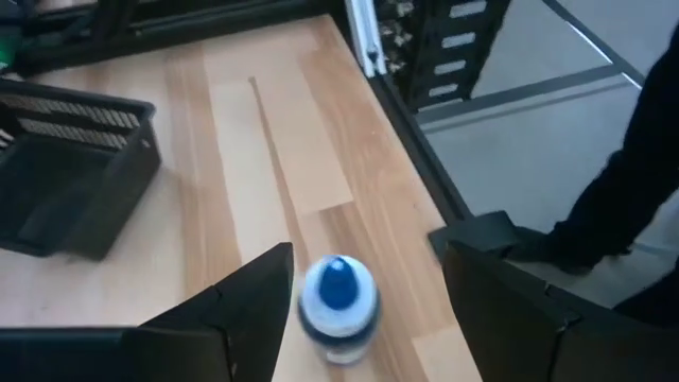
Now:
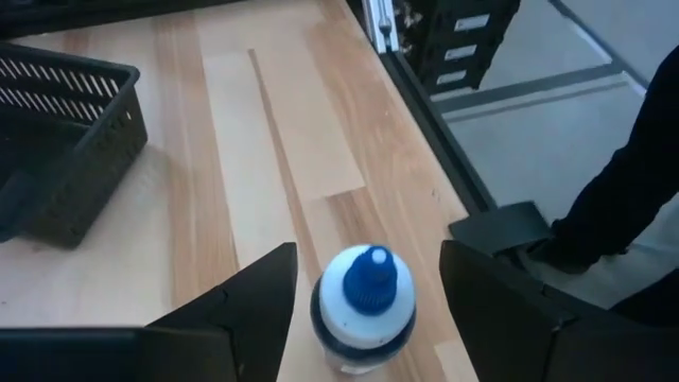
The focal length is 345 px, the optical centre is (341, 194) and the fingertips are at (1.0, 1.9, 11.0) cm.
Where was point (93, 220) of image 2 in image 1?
[117, 234]
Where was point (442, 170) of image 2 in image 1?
[424, 185]
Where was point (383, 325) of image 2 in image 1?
[351, 317]
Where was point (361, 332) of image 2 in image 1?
[334, 324]
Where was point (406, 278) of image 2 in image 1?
[367, 280]
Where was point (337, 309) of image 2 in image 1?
[314, 306]
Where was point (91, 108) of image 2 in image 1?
[114, 138]
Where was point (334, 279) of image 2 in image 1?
[311, 283]
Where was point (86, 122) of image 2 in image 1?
[109, 149]
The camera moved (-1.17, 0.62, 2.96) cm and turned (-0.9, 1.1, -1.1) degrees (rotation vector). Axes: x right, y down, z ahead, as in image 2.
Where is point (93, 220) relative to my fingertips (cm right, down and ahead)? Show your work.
In image 1: (117, 234)
Lens distortion: small
Corrected for the turn = (117, 234) rotated by (0.9, -1.1, 1.1) degrees = (107, 225)
Parallax in x = 107 - 93 = 14 px
Pixels from centre = 107 - 341 = -234 px
Depth = (focal length * move right - pixels from centre * move ahead) / parallax = (345 * (-1.17) - (-234) * 2.96) / 14 = (-403.65 - (-692.64)) / 14 = 288.99 / 14 = 20.6 cm
Right of the camera ~ -15.0 cm
Down from the camera ~ 1.6 cm
From the fingertips = (right, down, depth) - fingertips = (-15.0, 1.6, 20.6) - (1.0, 1.9, 11.0) = (-16.0, -0.3, 9.6) cm
Between the fingers? no
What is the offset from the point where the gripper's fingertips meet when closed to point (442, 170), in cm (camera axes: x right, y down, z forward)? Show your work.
In image 1: (424, 185)
Lens distortion: small
Corrected for the turn = (424, 185) rotated by (0.9, -1.1, 1.1) degrees = (417, 181)
Parallax in x = 417 - 442 = -25 px
Pixels from centre = 417 - 341 = 76 px
Depth = (focal length * move right - pixels from centre * move ahead) / parallax = (345 * (-1.17) - 76 * 2.96) / (-25) = (-403.65 - 224.96) / (-25) = -628.61 / (-25) = 25.1 cm
Right of the camera = (x - centre x) * depth / focal length = (442 - 341) * 25.1 / 345 = 7.3 cm
Down from the camera = (y - centre y) * depth / focal length = (170 - 194) * 25.1 / 345 = -1.7 cm
From the fingertips = (right, down, depth) - fingertips = (7.3, -1.7, 25.1) - (1.0, 1.9, 11.0) = (6.3, -3.6, 14.1) cm
Between the fingers? no
